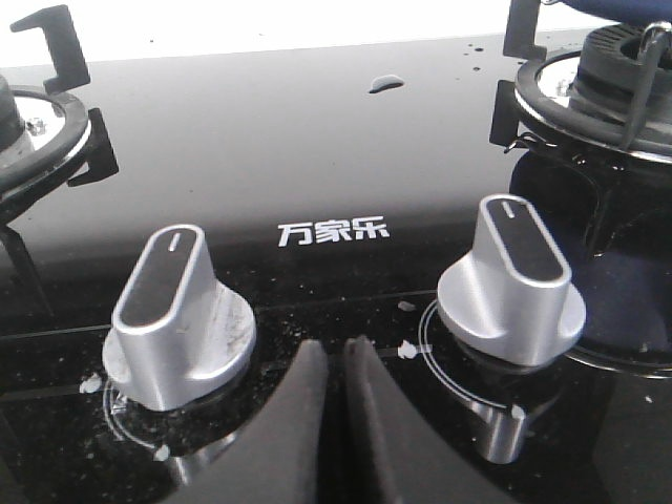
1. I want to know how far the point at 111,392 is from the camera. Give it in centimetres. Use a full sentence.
In camera coordinates, the point at 111,392 has a depth of 15.8 cm.
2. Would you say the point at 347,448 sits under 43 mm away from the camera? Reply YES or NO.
NO
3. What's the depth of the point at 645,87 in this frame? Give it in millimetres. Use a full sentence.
The distance from the camera to the point at 645,87 is 242 mm.
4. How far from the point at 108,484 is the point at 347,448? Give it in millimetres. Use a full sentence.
A straight line from the point at 347,448 to the point at 108,484 would be 75 mm long.
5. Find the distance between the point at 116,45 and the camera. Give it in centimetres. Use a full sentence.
The distance from the camera to the point at 116,45 is 50.0 cm.
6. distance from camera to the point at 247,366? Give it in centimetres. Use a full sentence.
The camera is separated from the point at 247,366 by 14.9 cm.
